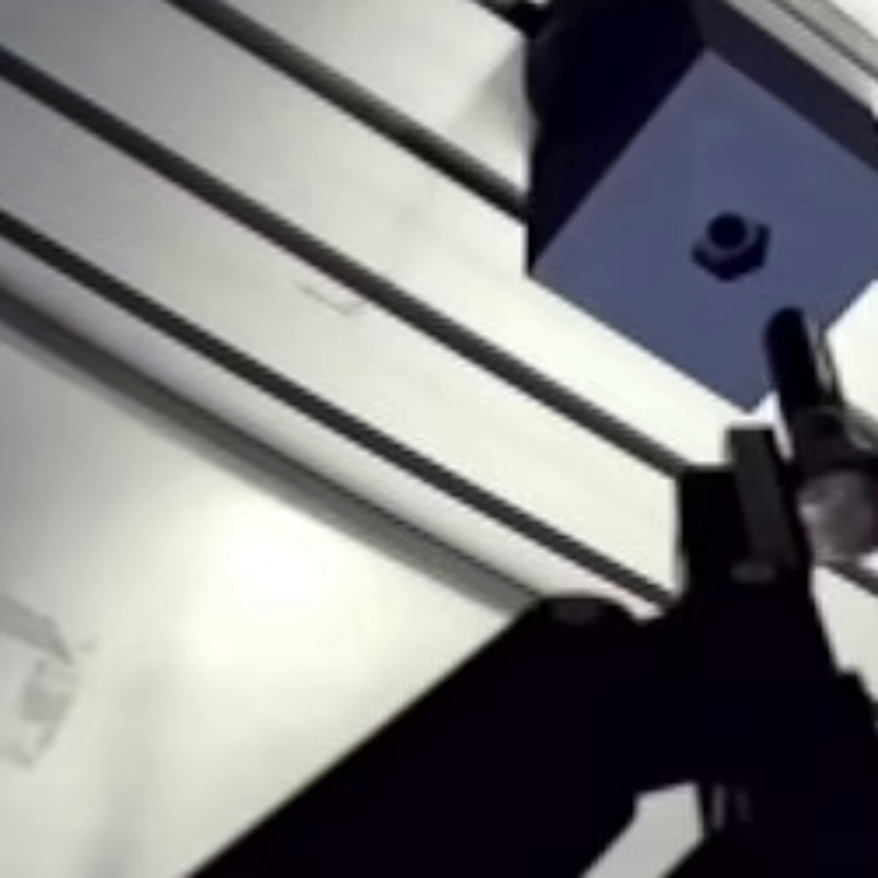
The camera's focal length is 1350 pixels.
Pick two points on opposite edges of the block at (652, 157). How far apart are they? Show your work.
True size: about 10.9 cm
Endpoints: (529, 69), (851, 299)
Size in pixels = sqrt((851 - 529)^2 + (299 - 69)^2) = 396 px
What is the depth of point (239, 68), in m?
0.378
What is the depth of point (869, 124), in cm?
36.5
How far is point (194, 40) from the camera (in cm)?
37.3
